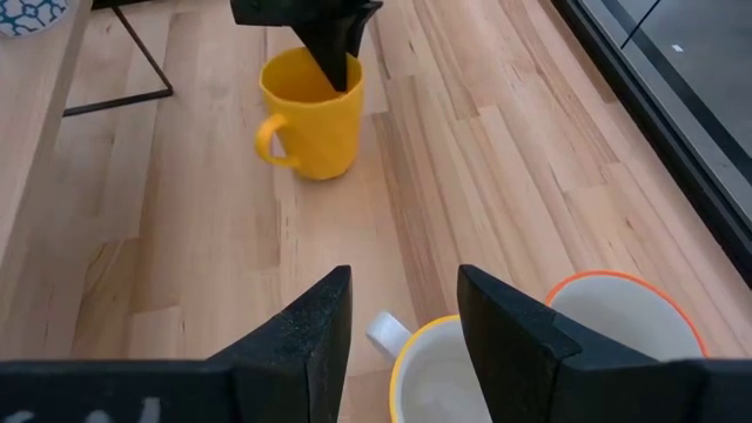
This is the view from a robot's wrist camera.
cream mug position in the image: (441, 375)
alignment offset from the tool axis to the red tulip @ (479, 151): No red tulip in this image.
